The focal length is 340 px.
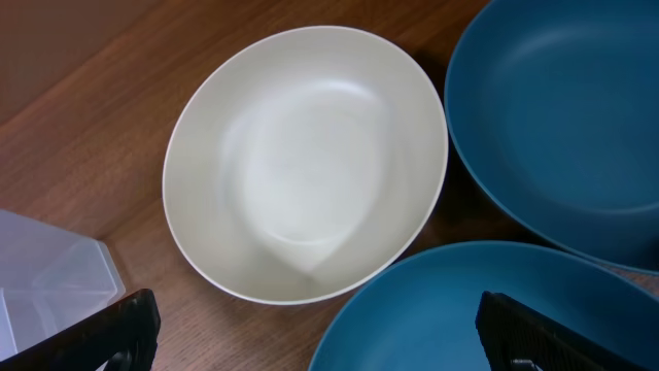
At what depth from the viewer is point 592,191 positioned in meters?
0.21

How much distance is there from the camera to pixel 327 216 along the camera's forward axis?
25.3 cm

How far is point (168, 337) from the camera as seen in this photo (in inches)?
10.10

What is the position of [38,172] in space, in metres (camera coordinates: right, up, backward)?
(-0.312, 0.013, -0.359)

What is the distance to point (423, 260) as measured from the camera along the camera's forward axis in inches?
7.19

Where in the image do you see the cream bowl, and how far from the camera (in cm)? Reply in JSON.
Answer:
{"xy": [308, 155], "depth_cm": 27.6}

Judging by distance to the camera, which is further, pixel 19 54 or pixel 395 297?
pixel 19 54

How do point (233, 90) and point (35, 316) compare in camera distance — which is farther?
point (233, 90)

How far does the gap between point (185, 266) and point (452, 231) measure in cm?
21.0

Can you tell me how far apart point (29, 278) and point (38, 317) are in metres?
0.03

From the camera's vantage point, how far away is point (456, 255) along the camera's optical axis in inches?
7.15

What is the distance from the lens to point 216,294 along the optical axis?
258 mm

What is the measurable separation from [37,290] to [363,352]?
0.643ft

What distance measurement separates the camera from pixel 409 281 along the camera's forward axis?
7.57 inches

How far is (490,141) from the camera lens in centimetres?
23.4

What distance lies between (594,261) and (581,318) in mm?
39

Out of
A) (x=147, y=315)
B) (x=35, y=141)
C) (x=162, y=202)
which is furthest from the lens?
(x=35, y=141)

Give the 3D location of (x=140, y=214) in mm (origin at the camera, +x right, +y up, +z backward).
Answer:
(-170, -28, -303)
